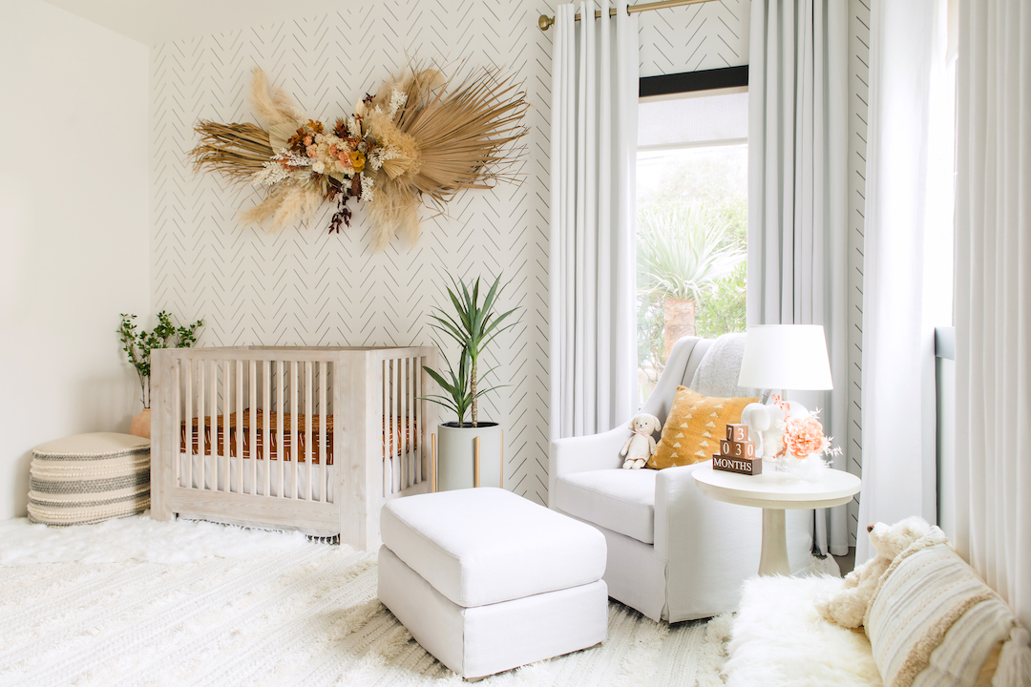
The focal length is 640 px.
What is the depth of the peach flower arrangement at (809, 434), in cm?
171.2
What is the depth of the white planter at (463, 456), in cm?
270.9
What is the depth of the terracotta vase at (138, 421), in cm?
336.9
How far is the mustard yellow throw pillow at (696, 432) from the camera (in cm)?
218.2
